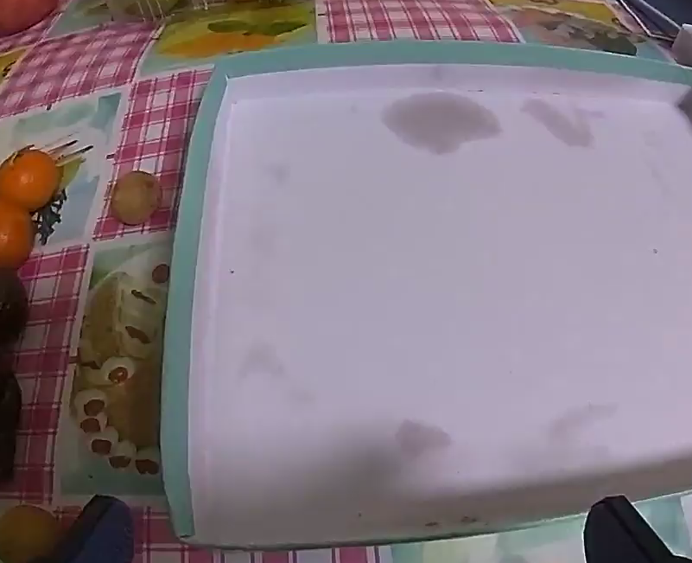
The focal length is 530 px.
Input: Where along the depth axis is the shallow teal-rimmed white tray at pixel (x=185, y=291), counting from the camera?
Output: It's roughly 0.193 m from the lens.
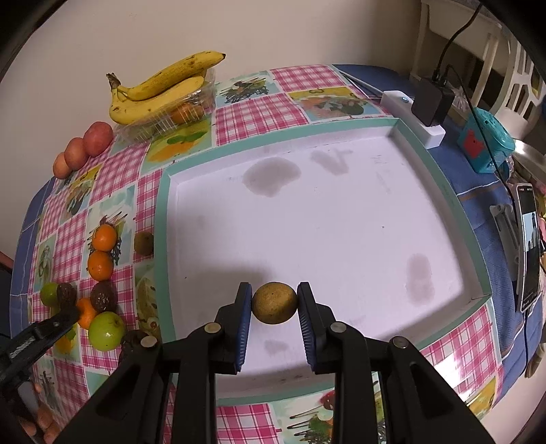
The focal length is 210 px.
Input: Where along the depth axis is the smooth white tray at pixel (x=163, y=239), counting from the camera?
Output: It's roughly 0.183 m from the lens.
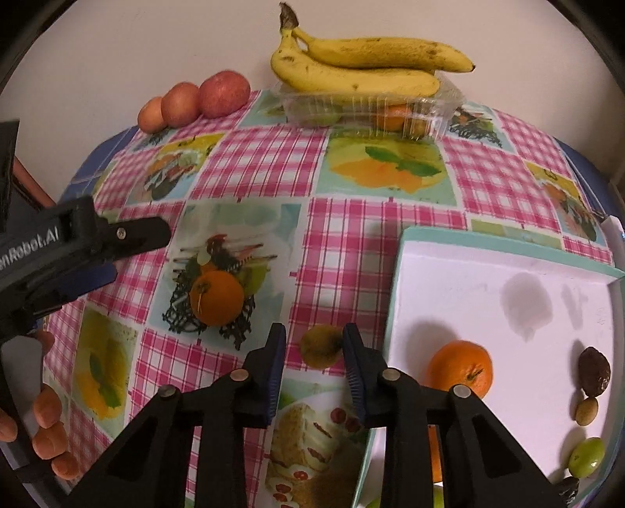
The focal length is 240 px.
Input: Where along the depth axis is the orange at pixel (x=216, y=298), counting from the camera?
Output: It's roughly 0.135 m from the lens.
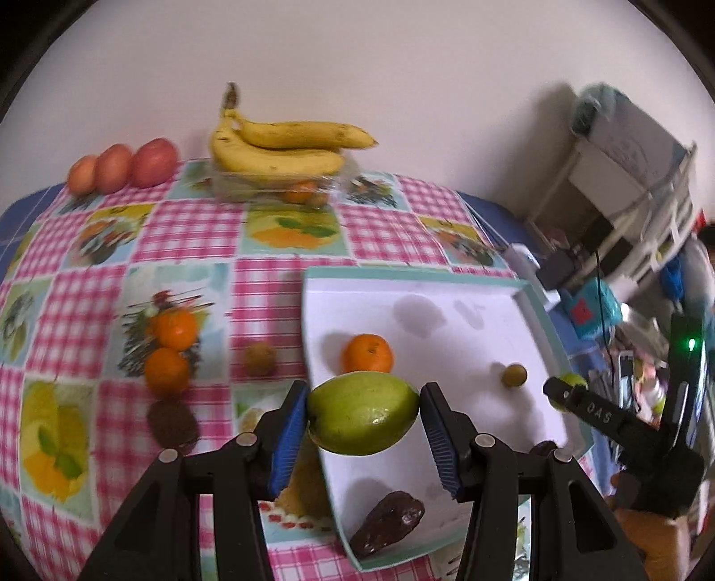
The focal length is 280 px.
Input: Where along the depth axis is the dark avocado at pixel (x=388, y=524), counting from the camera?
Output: It's roughly 0.135 m from the lens.
